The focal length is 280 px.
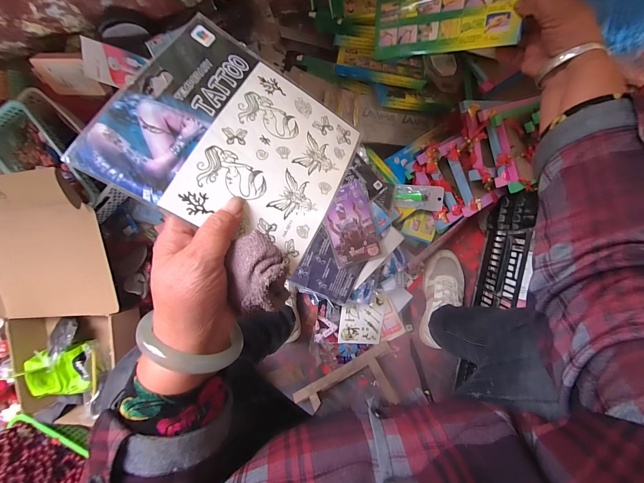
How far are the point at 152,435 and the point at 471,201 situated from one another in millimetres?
617

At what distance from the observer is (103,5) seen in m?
0.550

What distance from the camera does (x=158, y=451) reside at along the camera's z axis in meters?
0.203

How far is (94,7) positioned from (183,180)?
64.1cm

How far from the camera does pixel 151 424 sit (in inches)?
7.78

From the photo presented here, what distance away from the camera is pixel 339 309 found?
0.700 metres

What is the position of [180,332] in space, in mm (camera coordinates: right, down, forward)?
(-94, 61, 187)

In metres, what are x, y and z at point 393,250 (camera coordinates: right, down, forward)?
(0.159, 0.020, 0.629)

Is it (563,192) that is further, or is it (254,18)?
(254,18)

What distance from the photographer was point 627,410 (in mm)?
167

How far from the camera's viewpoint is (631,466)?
0.146 meters

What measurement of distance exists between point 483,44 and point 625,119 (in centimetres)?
17.9

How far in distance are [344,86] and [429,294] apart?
511mm

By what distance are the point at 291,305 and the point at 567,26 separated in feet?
2.015

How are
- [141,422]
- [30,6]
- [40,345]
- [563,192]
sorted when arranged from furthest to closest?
1. [40,345]
2. [30,6]
3. [563,192]
4. [141,422]

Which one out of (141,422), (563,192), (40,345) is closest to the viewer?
(141,422)

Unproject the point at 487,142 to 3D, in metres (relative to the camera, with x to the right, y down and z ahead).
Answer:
(0.333, -0.200, 0.566)

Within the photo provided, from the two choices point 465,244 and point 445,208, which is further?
point 465,244

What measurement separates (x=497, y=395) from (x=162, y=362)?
36.4 centimetres

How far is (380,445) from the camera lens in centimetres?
24.2

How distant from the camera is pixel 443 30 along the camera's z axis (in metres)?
0.365

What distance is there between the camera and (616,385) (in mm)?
183

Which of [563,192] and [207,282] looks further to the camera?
[563,192]
